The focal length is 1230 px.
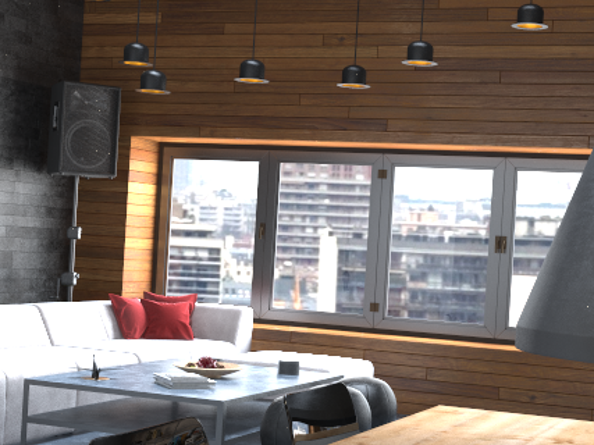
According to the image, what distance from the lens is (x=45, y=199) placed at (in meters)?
9.66

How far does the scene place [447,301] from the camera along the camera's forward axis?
30.3ft

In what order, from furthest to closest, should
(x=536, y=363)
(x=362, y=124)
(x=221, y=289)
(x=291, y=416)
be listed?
(x=221, y=289) → (x=362, y=124) → (x=536, y=363) → (x=291, y=416)

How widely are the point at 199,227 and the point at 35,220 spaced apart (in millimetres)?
1327

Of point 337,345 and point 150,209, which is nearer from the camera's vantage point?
point 337,345

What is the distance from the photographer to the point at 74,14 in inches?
391

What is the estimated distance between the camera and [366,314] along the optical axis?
9.48 meters

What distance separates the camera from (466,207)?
363 inches

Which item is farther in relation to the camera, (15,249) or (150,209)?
(150,209)

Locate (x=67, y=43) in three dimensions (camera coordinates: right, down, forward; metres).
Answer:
(-1.81, -1.41, 9.85)

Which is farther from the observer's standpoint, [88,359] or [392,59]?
[392,59]

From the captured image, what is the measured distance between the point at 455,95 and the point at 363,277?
1.64 meters

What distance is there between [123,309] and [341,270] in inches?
69.9

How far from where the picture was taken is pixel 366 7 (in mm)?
9092

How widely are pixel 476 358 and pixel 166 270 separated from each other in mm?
2854

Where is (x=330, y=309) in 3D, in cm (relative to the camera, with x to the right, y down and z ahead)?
(26, 68, 962)

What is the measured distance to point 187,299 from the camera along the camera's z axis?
9282 mm

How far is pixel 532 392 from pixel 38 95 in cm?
432

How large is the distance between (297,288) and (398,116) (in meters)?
1.68

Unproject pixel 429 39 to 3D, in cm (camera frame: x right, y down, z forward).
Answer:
(95, -132, 889)

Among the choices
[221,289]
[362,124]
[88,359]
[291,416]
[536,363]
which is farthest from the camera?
[221,289]

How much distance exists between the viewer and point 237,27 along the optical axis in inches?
374

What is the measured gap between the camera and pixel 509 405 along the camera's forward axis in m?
8.56
